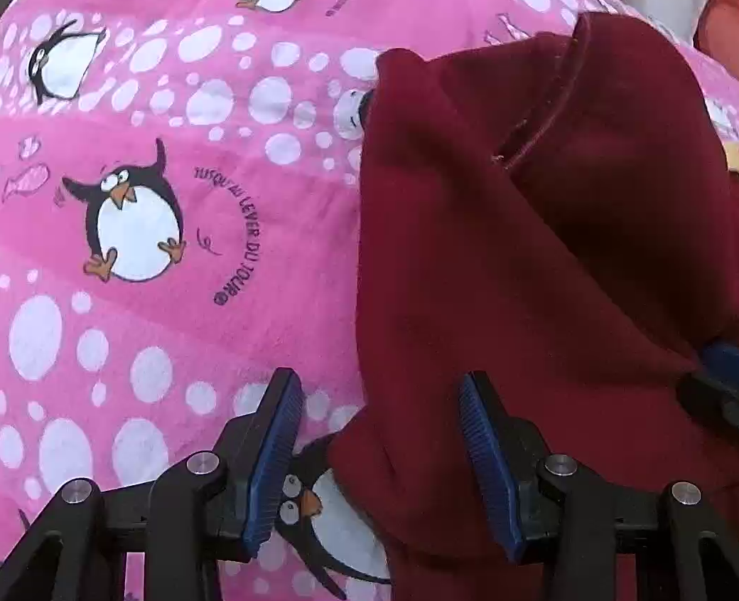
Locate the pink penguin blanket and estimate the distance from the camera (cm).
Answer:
(101, 213), 12.3 cm

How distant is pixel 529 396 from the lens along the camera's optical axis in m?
0.122

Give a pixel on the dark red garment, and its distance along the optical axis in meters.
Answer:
[563,255], 0.128 meters

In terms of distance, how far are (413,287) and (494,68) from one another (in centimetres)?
9.2

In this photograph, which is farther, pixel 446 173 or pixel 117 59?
pixel 117 59

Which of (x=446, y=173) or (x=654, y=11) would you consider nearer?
(x=446, y=173)

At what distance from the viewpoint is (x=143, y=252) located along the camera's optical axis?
12.4 centimetres

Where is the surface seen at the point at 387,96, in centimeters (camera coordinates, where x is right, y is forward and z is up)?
(0.6, 12.8, 6.4)

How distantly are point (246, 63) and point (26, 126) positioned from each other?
0.108 m

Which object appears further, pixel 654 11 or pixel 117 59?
pixel 654 11

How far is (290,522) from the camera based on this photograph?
0.375 feet

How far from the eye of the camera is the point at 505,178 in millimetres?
124

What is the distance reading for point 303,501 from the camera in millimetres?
117

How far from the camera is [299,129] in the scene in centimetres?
15.6

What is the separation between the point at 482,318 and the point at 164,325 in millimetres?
93

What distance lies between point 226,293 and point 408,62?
93mm

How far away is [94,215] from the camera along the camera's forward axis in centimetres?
12.2

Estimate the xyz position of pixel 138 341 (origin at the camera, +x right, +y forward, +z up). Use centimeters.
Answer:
(-6.7, 11.4, -1.2)

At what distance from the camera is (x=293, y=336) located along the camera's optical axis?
5.17 inches
